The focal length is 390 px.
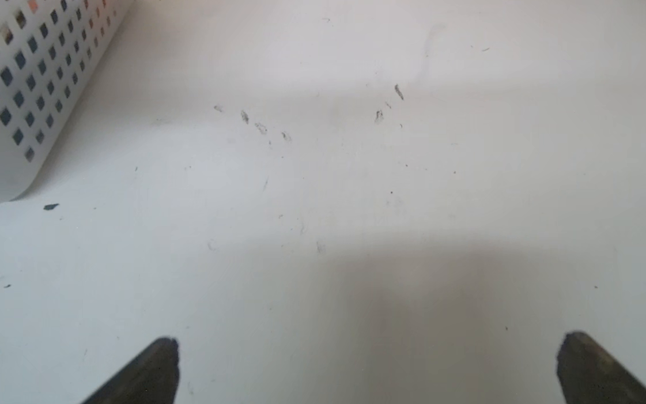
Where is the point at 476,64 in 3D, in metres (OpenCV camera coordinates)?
(0.108, -0.090, 0.253)

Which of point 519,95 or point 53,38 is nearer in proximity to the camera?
point 53,38

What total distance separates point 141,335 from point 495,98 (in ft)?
0.748

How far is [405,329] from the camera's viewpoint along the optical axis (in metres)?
0.176

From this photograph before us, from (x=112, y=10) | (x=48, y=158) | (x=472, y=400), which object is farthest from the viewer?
(x=112, y=10)

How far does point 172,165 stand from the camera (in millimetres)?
228

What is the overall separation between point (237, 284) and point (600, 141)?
0.713 feet

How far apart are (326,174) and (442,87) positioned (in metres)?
0.098

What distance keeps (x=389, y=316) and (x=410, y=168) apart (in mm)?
77

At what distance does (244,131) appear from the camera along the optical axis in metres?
0.237

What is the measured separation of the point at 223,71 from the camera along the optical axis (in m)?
0.263

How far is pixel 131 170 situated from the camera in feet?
0.751

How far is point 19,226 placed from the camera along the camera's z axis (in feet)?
0.712

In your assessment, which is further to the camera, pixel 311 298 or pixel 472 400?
pixel 311 298

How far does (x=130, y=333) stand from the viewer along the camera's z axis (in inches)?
7.30

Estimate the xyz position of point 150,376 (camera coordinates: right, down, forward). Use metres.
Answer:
(-0.037, 0.035, 0.095)

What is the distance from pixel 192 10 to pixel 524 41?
0.257 meters

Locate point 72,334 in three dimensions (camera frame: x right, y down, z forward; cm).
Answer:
(-10.8, 5.2, 18.8)

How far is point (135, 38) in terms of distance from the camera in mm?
285

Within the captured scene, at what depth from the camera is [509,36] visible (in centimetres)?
26.6

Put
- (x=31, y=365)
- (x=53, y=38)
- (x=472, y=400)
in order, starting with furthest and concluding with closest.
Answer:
(x=53, y=38)
(x=31, y=365)
(x=472, y=400)

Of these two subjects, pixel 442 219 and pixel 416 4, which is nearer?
pixel 442 219

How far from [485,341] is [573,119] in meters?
0.145
